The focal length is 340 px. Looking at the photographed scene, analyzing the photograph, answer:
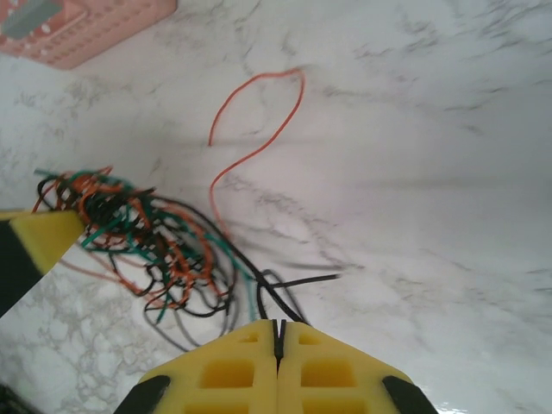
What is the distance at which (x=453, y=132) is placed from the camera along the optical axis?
0.179m

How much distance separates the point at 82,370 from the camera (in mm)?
343

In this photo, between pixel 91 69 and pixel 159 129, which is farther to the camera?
pixel 91 69

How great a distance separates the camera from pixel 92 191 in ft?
0.667

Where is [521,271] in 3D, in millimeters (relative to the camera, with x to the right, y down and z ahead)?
(116, 29, 159)

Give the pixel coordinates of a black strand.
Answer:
[306, 280]

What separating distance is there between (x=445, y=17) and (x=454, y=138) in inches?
2.67

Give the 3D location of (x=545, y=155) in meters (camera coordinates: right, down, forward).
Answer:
(0.126, -0.025, 0.157)

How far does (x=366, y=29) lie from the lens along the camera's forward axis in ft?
0.682

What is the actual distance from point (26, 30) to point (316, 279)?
0.329 m

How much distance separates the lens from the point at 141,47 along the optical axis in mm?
328

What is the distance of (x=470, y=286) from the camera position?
170 millimetres

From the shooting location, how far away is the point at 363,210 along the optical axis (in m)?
0.201

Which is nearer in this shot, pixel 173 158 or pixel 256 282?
pixel 256 282

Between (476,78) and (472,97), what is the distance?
1.0cm

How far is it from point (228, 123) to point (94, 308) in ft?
0.769

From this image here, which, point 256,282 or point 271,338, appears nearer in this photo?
point 271,338

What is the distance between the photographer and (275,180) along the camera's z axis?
0.773 feet
